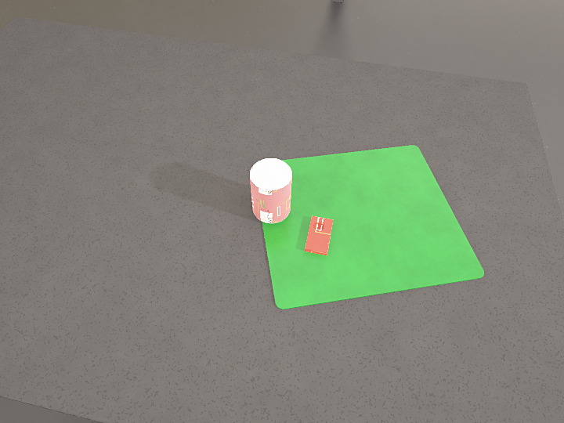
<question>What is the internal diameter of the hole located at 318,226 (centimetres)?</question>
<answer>2.0</answer>
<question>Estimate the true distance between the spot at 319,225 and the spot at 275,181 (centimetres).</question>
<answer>13.7</answer>
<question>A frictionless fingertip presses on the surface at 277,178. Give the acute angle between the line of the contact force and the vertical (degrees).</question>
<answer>0</answer>
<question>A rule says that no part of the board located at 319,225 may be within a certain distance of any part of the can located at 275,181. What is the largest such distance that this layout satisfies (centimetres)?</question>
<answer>4.4</answer>
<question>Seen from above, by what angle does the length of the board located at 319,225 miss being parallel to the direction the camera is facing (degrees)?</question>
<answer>11</answer>
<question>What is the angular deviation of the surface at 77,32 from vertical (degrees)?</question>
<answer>90</answer>
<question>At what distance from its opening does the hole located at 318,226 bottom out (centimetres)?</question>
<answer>0.6</answer>
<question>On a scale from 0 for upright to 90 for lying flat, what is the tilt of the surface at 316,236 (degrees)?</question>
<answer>90</answer>
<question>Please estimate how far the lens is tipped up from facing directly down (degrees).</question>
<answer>36</answer>
